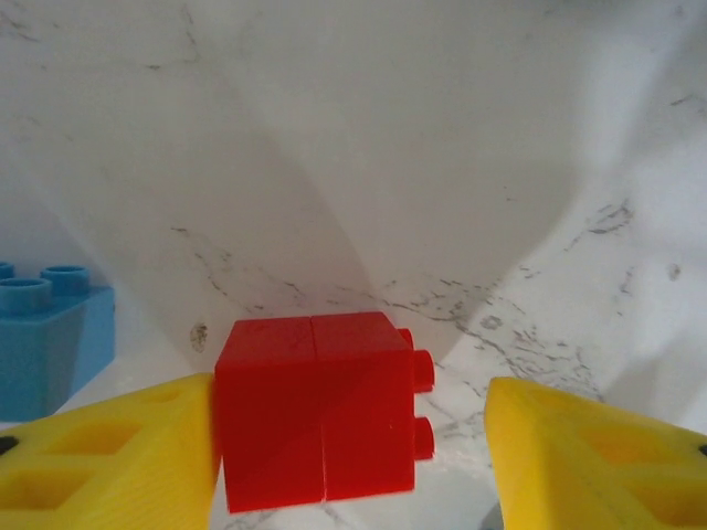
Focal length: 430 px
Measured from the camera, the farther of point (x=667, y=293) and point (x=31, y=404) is point (x=667, y=293).
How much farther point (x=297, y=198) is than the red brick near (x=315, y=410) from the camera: 2.4 centimetres.
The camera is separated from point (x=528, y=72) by 11.1 centimetres.
